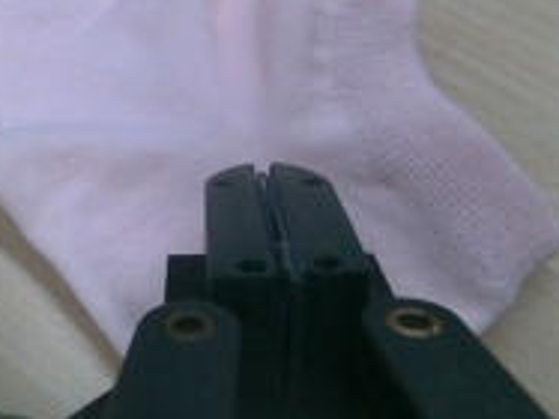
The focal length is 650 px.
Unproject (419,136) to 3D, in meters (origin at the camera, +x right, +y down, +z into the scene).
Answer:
(0.022, -0.012, 0.107)

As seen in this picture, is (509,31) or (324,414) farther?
(509,31)

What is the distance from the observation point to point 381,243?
10.3 centimetres

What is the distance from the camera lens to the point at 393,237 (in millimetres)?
103

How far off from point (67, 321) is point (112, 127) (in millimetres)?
35

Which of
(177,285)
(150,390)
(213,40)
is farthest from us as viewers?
(213,40)

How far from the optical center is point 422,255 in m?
0.10

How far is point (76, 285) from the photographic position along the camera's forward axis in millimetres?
99

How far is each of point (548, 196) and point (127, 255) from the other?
83 mm

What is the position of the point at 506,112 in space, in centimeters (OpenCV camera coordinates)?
(4.7, -2.1, 14.3)

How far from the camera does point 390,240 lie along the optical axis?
10.3 cm

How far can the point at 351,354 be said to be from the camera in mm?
74

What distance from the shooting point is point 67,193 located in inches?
4.06

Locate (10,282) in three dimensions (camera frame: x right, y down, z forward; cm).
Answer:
(-4.8, 1.3, 11.3)

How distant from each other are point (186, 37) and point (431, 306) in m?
0.08

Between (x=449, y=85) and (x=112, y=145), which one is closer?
(x=112, y=145)

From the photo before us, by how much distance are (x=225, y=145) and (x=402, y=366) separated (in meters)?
0.06

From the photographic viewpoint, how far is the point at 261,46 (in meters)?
0.13

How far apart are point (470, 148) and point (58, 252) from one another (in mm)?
67

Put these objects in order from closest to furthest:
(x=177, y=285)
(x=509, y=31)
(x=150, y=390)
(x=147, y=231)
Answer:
(x=150, y=390)
(x=177, y=285)
(x=147, y=231)
(x=509, y=31)

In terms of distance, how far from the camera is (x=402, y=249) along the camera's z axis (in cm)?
10.2

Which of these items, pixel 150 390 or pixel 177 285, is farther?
pixel 177 285
